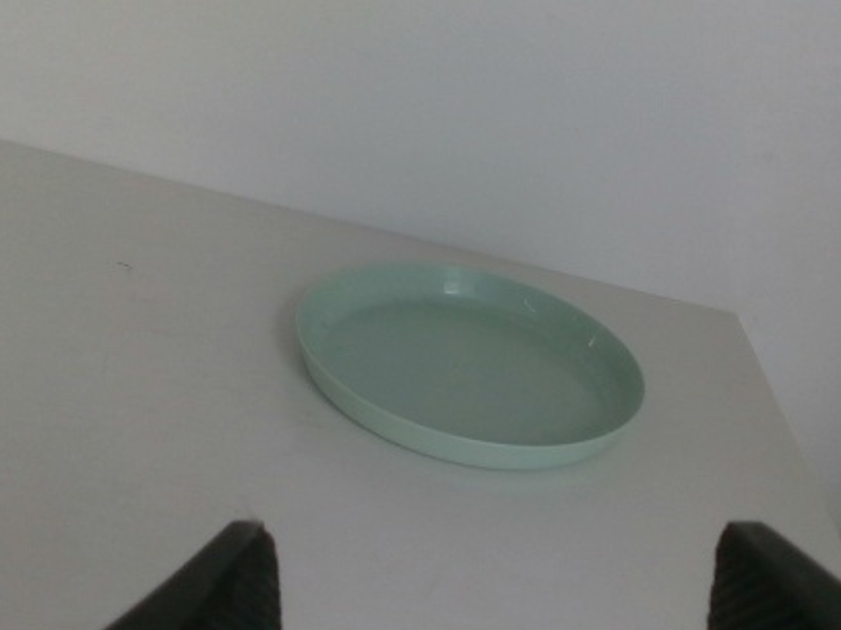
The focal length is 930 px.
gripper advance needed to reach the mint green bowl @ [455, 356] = 38 cm
